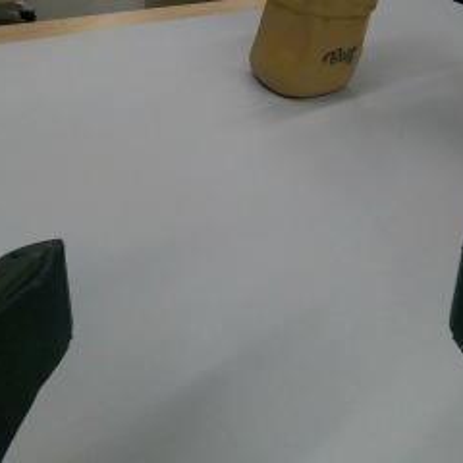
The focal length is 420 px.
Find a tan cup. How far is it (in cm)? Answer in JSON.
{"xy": [311, 45], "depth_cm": 28.9}
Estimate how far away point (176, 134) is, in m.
0.269
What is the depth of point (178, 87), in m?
0.314
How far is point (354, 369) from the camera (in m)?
0.163
